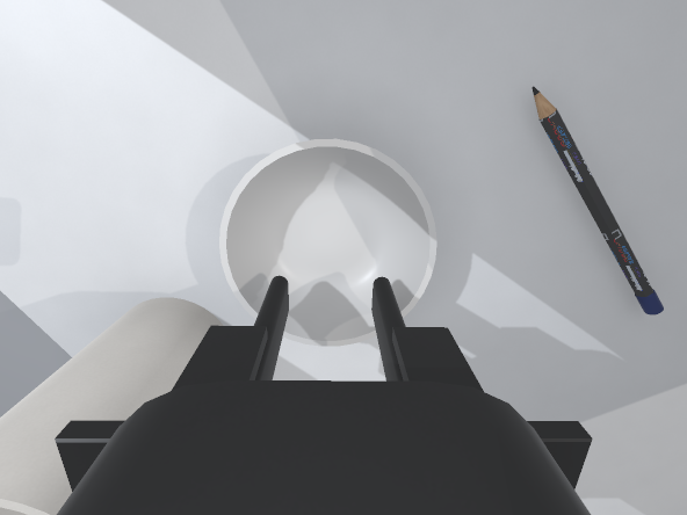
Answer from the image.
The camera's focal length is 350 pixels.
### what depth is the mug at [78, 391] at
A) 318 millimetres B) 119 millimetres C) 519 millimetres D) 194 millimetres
B

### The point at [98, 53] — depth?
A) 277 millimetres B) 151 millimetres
B

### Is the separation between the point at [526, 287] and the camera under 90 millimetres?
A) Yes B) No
B

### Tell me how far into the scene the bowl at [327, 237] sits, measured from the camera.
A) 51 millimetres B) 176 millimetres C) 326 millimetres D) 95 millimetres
B

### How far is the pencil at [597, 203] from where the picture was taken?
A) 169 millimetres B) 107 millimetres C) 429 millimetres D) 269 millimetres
A

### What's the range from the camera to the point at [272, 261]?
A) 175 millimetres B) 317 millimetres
A

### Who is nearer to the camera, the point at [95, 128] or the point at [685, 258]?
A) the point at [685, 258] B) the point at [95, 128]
B

